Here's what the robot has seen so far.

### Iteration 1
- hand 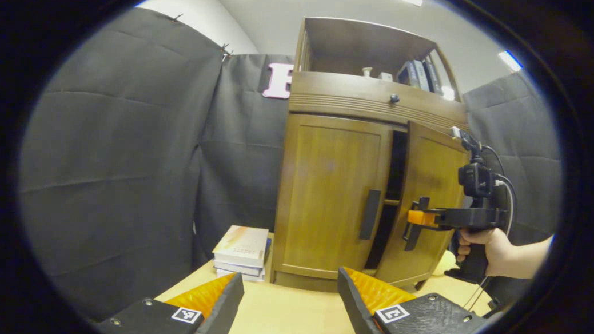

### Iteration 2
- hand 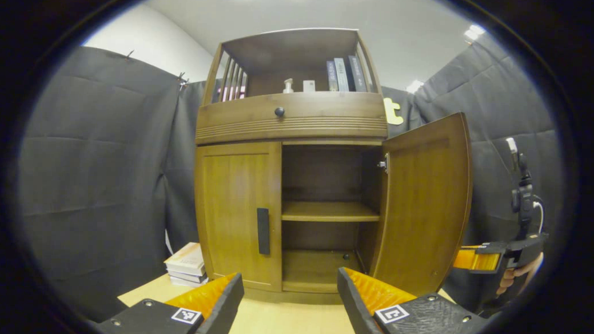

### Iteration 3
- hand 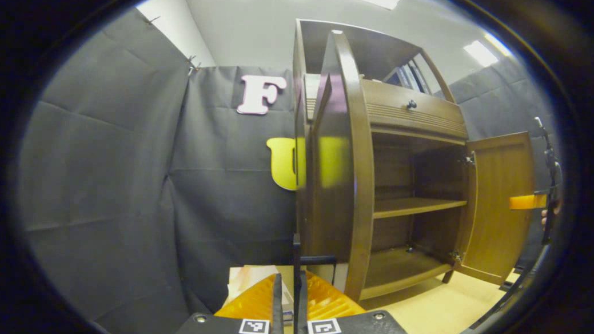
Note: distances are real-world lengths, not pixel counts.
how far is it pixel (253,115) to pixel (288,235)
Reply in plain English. About 715 millimeters apart.
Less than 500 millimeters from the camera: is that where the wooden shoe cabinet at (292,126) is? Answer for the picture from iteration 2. Yep.
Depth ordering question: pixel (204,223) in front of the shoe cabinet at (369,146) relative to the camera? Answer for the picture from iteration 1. Nope.
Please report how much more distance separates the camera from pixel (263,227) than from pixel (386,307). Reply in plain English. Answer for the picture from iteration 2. About 144 millimeters.
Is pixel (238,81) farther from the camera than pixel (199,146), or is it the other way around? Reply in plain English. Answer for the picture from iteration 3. Pixel (238,81) is the more distant one.
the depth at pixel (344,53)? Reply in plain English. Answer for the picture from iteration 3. The camera is 153 millimeters from pixel (344,53).
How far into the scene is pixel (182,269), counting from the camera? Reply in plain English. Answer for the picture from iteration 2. I'd estimate 232 millimeters.
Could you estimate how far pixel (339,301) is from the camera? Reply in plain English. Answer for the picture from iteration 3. Maybe 76 millimeters.
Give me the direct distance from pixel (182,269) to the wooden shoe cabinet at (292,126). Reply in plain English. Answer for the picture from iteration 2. 333 millimeters
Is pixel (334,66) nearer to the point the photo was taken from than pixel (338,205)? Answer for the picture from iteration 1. Nope.
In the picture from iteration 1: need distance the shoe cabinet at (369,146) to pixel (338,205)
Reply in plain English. Best guess: 126 millimeters.
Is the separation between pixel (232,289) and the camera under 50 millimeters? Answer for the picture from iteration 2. Nope.
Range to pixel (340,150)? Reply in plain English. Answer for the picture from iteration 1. I'd estimate 302 millimeters.
